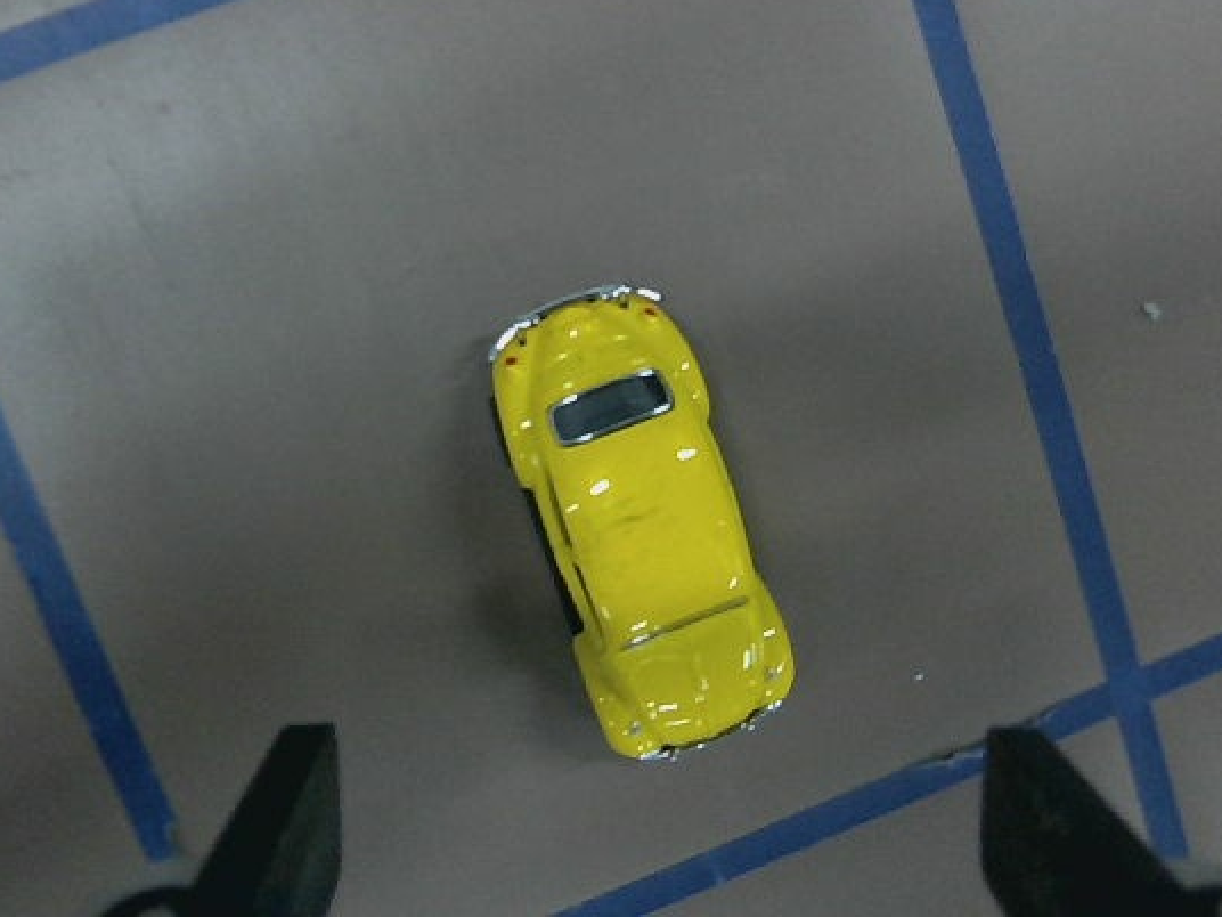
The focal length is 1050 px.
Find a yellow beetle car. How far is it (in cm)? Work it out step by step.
Location: (682, 648)
Endpoints: (565, 300), (714, 738)
Size in pixels = √((714 − 565)² + (738 − 300)²) = 463 px
Physical size ≈ 10.1 cm
Depth = focal length × physical size ÷ size in pixels = 1050 × 10.1 ÷ 463 = 22.9 cm
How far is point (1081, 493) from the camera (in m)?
0.27
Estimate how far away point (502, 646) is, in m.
0.25
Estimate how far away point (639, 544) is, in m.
0.22
